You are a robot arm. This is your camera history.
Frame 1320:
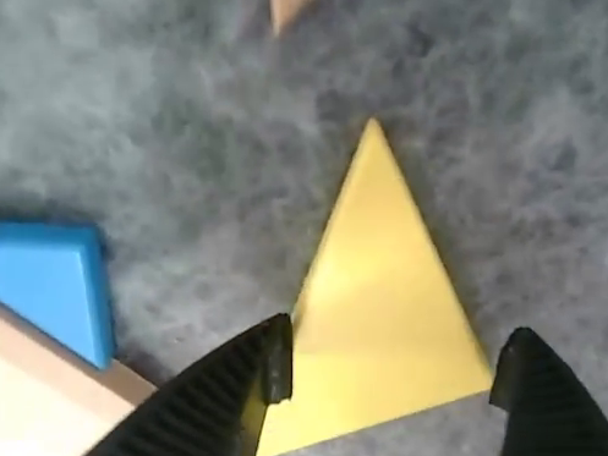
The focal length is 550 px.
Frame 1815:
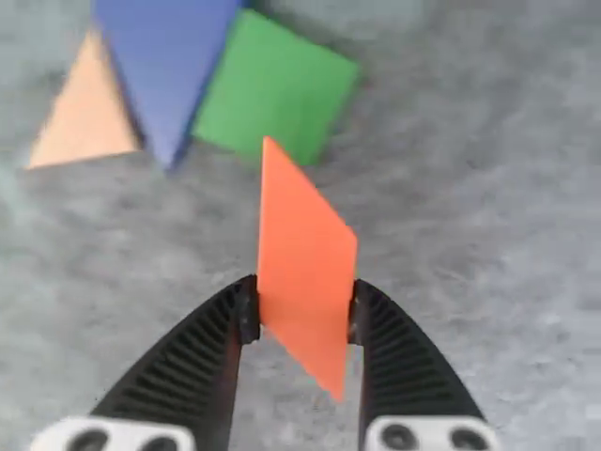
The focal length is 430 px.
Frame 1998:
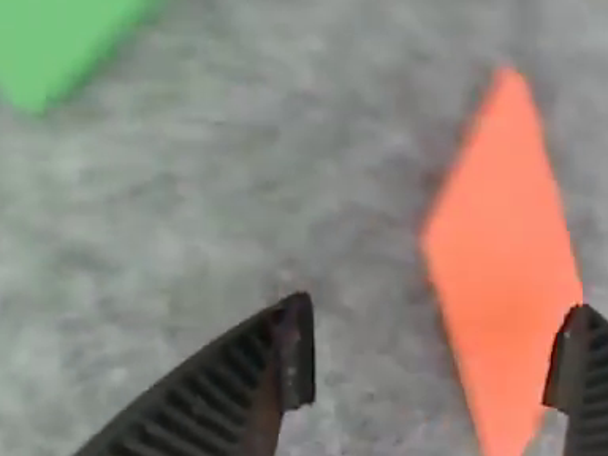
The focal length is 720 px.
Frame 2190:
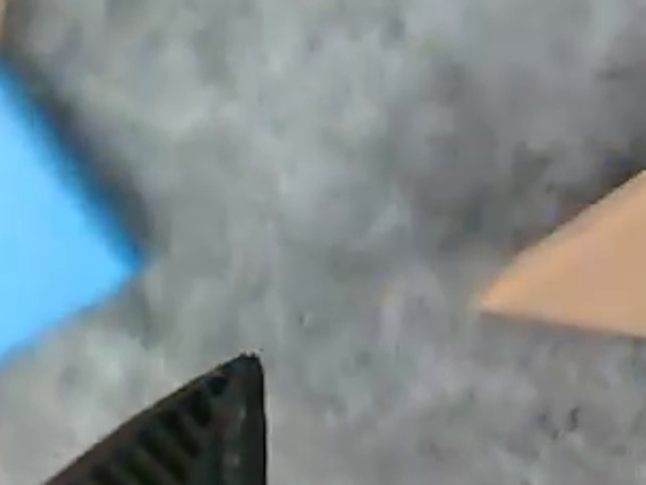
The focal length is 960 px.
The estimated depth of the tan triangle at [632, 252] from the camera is 14 cm.
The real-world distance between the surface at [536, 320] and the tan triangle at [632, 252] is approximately 2 cm.
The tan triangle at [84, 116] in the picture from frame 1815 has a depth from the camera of 13 cm.
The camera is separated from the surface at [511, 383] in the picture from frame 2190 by 16 cm.
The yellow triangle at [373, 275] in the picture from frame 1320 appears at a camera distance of 12 cm.
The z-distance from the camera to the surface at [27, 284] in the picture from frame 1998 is 14 cm.
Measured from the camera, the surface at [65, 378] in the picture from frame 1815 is 18 cm away.
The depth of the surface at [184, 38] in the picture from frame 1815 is 12 cm.
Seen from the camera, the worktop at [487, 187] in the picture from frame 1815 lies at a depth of 14 cm.
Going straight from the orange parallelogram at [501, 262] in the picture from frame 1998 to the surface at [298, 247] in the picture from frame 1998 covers 4 cm.
